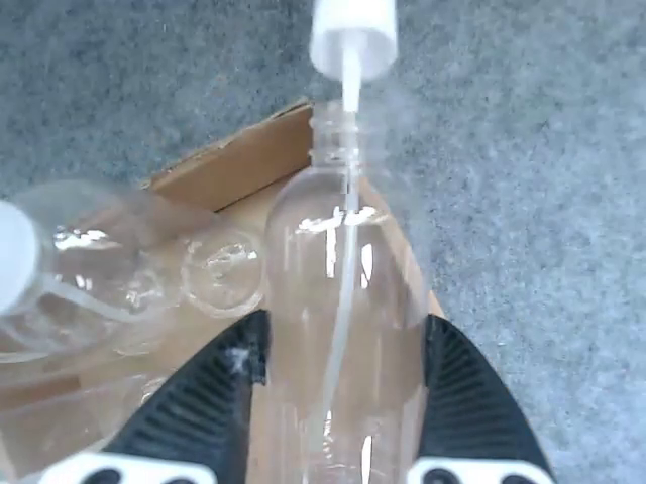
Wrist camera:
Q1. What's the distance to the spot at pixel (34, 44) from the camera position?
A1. 0.213 metres

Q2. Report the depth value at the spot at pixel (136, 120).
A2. 0.200 metres

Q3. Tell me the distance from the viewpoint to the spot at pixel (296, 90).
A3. 0.187 metres

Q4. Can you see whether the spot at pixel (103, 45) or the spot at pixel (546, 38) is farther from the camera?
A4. the spot at pixel (103, 45)

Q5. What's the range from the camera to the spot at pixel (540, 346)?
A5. 0.163 metres

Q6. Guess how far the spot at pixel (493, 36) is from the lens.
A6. 0.174 metres

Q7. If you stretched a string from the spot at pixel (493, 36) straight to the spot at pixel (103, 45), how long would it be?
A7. 0.167 metres

